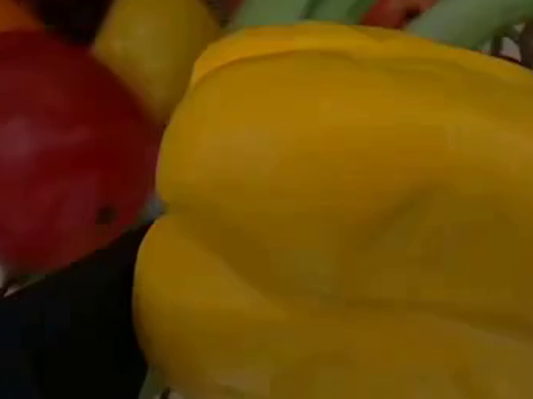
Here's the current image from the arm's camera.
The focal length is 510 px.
After a left-right flip of the picture, where would the yellow bell pepper at (404, 218) sit relative to the red fruit at (22, 141): left or right?
[a] right [b] left
b
In image pixels, stepping by dx = x of the red fruit at (22, 141) minus x of the yellow bell pepper at (404, 218) moves you which way, right or left?
[a] left [b] right
a
